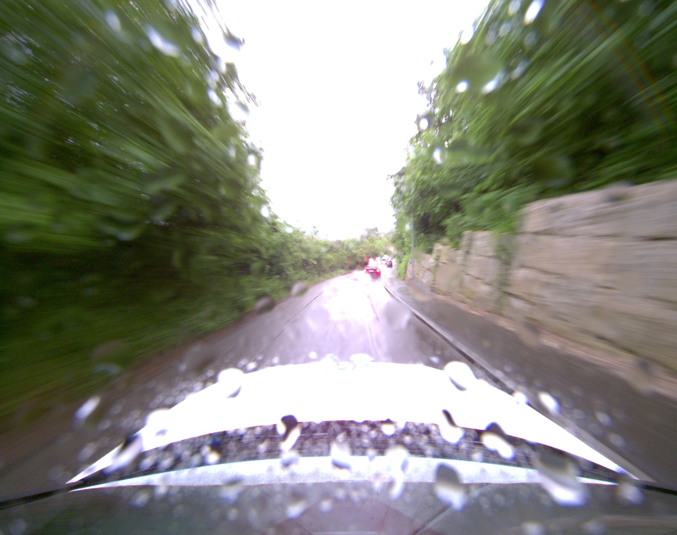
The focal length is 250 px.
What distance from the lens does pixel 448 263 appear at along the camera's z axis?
10049 mm

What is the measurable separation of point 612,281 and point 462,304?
451cm

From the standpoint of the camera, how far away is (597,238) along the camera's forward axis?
3.83 meters

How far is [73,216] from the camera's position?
254 cm

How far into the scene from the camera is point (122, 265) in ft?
14.9

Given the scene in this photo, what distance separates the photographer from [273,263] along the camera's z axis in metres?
12.7

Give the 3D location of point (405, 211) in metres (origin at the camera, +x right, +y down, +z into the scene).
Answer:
(3.63, -3.12, 14.85)

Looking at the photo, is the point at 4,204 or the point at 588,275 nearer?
the point at 4,204

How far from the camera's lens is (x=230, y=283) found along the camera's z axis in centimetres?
752

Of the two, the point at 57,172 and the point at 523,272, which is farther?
the point at 523,272

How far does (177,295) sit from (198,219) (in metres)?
2.02

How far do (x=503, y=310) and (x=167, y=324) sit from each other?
7187mm

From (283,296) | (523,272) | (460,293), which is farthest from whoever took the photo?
(283,296)

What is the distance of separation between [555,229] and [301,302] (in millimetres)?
8576

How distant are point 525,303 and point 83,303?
747 cm

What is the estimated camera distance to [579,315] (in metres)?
3.99

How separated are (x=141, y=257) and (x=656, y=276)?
7830 millimetres

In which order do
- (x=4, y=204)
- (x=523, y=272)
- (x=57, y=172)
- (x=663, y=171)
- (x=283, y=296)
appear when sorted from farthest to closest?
(x=283, y=296) → (x=523, y=272) → (x=663, y=171) → (x=57, y=172) → (x=4, y=204)

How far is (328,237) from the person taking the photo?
105 feet

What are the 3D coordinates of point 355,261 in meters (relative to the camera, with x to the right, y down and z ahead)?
(1.91, -0.75, 40.98)

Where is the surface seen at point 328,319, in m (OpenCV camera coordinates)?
(-0.41, 1.49, 7.18)

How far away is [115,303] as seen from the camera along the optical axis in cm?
412

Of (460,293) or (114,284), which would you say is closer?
(114,284)
